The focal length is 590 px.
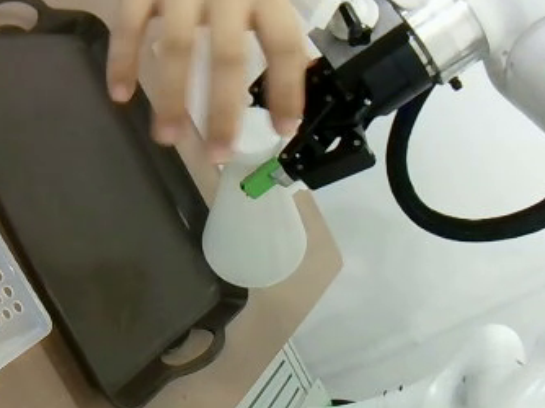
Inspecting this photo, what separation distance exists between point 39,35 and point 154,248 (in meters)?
0.265

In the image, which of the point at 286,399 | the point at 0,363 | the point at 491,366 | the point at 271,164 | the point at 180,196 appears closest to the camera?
the point at 0,363

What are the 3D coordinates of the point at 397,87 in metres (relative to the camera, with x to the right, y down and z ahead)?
(0.093, -0.087, 0.428)

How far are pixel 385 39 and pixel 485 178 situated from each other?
4.293 feet

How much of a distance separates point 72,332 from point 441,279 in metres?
1.467

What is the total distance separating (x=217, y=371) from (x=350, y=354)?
4.410ft

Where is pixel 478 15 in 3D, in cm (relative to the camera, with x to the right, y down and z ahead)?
(15.7, -14.4, 41.6)

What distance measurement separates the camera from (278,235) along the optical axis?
20.38 inches

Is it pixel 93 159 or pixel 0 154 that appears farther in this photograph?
pixel 93 159

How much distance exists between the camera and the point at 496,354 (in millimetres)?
875

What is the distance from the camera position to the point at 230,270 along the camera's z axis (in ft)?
1.759

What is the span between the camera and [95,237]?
0.529m

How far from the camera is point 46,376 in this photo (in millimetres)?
411

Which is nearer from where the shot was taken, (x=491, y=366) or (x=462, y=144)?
(x=491, y=366)

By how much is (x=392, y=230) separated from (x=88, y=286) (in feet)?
4.419

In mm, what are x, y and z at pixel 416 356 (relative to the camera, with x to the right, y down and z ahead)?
(470, 473, 1811)

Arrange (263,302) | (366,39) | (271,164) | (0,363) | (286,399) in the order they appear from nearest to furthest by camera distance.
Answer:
(0,363)
(366,39)
(271,164)
(263,302)
(286,399)

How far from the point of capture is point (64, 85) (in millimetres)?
592

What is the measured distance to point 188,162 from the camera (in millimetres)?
750

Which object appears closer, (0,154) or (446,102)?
(0,154)

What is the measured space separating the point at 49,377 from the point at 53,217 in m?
0.146

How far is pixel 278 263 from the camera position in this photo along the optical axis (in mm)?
534

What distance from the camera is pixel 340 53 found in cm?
42.6
